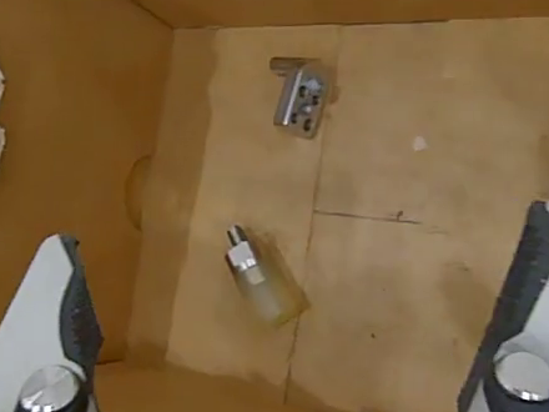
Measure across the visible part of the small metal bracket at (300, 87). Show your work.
Physical span ≈ 4.1 cm
Edges: (300, 59), (300, 136)
Span in pixels = 136 - 59 = 77 px
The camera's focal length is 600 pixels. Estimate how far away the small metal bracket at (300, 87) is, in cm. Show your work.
Depth = focal length · physical span / span in pixels = 600 · 4.1 / 77 = 31.9 cm
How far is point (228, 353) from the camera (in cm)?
34.5
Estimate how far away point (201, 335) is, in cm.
35.2
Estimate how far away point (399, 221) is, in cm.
31.5
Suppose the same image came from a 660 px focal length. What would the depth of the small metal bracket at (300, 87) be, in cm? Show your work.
Depth = focal length · physical span / span in pixels = 660 · 4.1 / 77 = 35.1 cm
